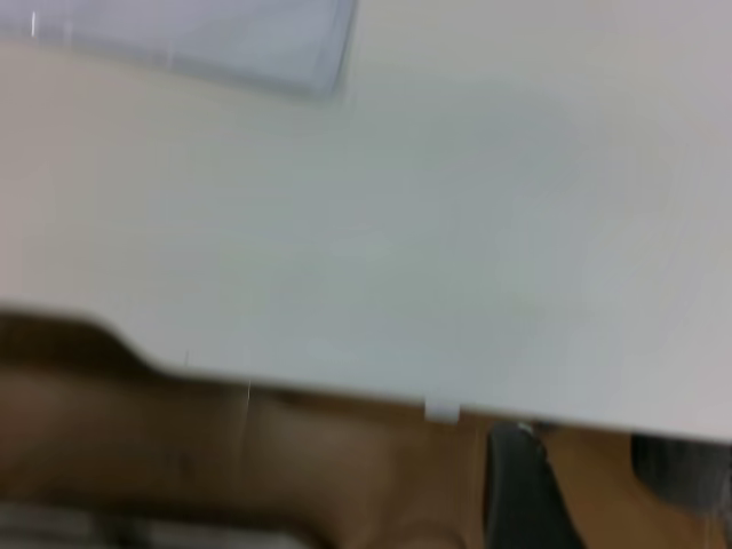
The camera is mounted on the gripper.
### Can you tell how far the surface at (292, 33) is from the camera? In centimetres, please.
~45.6 cm

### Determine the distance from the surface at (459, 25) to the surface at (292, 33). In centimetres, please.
~11.0 cm

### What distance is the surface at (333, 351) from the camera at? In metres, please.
~0.432 m

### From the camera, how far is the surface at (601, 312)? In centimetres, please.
~44.0 cm

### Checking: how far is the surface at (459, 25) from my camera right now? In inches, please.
~18.1 in

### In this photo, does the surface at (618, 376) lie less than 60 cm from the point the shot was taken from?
yes

